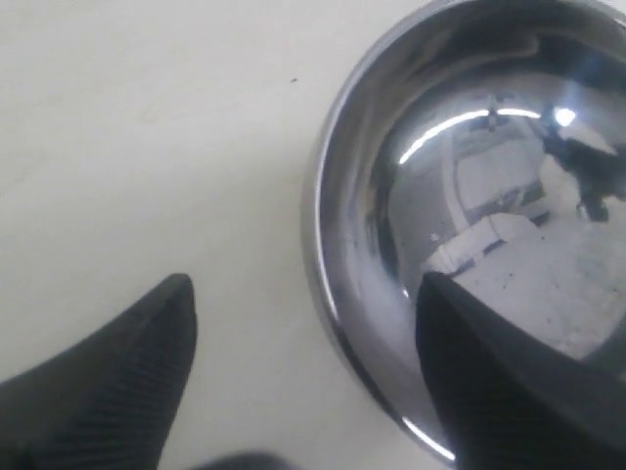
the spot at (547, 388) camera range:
2.9 in
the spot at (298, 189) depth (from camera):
7.6 in
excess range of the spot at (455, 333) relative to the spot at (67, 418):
1.4 in
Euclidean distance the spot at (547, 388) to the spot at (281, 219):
5.0 in
